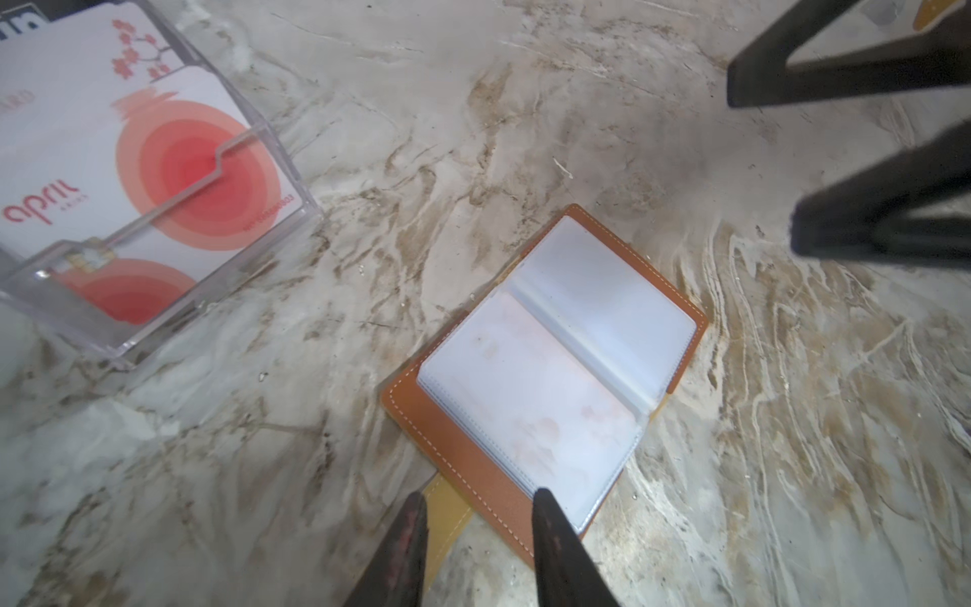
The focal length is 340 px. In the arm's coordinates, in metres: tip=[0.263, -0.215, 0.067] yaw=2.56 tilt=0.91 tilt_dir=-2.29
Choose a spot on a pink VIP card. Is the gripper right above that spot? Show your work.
Pink VIP card: pixel (96, 55)
Where the gripper would land: (452, 507)
Offset right in the image ≈ -0.145 m
Offset up in the image ≈ 0.146 m
Image right, in the arm's axes = (cos(yaw), sin(yaw)) = (cos(2.56), sin(2.56)) = (-0.836, 0.549)
Image up, in the arm's axes = (-sin(yaw), cos(yaw)) = (-0.549, -0.836)
Move = offset right × image right + offset up × image up = -0.145 × (-0.836, 0.549) + 0.146 × (-0.549, -0.836) = (0.041, -0.202) m
Goal = tip + move = (0.263, -0.215) + (0.041, -0.202) = (0.304, -0.417) m
Length of the move = √(0.041² + (-0.202)²) = 0.206 m
Lined up (within 0.02 m)? 0.206 ≥ 0.02, so no
